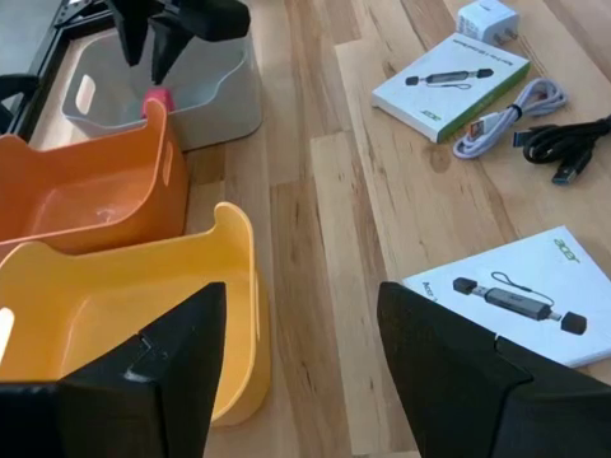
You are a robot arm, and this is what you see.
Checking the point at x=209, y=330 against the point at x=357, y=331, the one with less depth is the point at x=209, y=330.
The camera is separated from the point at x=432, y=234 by 0.33 meters.
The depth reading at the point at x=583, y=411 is 0.05 meters.
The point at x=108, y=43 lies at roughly 0.46 meters from the camera.
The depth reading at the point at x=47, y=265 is 0.31 meters.
